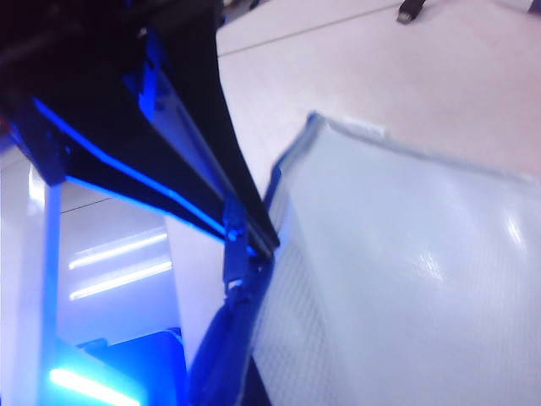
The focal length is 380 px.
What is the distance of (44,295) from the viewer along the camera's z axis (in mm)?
315

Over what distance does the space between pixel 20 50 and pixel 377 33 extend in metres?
0.41

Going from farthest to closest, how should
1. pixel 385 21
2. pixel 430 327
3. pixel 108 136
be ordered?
pixel 385 21 > pixel 430 327 > pixel 108 136

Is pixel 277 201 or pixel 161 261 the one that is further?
pixel 161 261

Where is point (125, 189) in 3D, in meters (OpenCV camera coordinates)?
(-0.053, -0.004, 0.138)

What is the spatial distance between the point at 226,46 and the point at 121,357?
0.75 m

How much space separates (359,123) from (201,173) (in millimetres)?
273

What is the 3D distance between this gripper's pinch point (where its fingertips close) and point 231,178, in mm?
54

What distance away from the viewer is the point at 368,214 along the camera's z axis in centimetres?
31.2

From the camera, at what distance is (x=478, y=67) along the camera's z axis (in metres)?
0.39

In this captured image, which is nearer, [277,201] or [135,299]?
[277,201]

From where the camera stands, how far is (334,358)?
24.5 centimetres

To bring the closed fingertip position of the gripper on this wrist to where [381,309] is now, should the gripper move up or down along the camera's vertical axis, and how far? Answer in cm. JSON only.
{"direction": "down", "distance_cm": 3.9}

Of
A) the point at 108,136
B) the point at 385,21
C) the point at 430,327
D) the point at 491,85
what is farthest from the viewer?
the point at 385,21

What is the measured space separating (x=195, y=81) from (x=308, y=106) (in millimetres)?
273

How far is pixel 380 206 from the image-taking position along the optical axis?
31.5 centimetres

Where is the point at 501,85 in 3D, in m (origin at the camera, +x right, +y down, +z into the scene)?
(0.217, -0.112, 0.371)

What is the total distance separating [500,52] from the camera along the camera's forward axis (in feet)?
1.29

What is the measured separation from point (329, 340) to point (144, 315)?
0.89 m

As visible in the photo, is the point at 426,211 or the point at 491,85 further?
the point at 491,85

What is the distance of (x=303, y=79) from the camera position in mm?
405

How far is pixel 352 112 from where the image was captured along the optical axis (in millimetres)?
374

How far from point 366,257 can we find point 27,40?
249 mm

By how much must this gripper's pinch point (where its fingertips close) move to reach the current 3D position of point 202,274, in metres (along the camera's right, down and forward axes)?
(-0.049, 0.021, 0.212)

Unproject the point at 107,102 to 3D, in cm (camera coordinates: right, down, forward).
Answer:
(-4.8, -2.8, 11.0)

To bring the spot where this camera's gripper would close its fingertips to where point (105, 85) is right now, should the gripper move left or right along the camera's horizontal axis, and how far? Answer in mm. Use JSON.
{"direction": "left", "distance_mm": 40}

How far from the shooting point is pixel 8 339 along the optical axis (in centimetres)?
29.7
